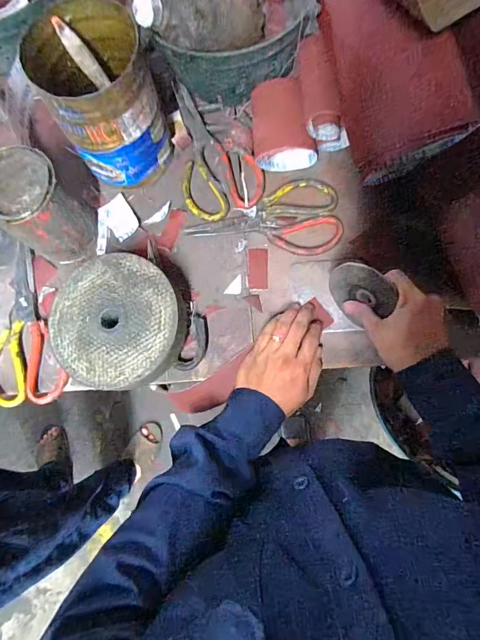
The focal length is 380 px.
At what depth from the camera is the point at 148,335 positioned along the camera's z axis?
45.3 cm

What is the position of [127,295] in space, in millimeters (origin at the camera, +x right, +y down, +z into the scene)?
(-138, -29, 467)

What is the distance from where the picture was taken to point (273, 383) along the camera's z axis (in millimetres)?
444

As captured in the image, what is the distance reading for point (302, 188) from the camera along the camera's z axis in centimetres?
53.8

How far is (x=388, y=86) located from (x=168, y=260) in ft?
1.09

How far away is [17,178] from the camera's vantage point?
447 millimetres

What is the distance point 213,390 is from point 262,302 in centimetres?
13.5

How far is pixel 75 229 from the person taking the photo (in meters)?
0.49

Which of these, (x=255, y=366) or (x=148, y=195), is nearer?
(x=255, y=366)

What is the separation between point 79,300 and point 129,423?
1.06 m

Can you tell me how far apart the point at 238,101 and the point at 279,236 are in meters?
0.20

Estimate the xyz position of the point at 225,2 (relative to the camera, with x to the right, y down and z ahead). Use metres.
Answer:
(-0.017, -0.381, 0.472)

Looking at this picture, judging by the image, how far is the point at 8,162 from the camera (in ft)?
1.47

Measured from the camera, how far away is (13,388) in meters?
0.50

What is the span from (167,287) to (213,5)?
1.092ft

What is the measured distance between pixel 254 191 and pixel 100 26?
25.7 cm

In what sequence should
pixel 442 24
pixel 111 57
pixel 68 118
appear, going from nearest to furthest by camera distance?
pixel 442 24 < pixel 68 118 < pixel 111 57

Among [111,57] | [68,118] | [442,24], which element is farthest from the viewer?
[111,57]

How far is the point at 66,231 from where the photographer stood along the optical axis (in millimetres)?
475

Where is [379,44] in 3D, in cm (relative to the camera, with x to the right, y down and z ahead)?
(15.2, -30.0, 42.9)

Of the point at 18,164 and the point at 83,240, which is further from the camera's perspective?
the point at 83,240

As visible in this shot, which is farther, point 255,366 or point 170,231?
point 170,231

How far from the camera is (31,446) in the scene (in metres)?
1.38
